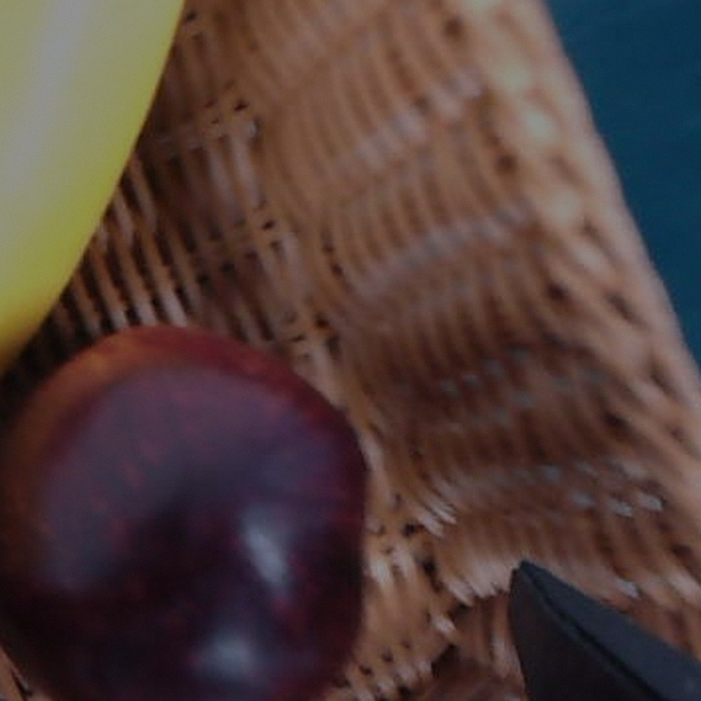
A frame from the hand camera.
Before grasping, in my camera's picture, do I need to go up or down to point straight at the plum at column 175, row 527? Up
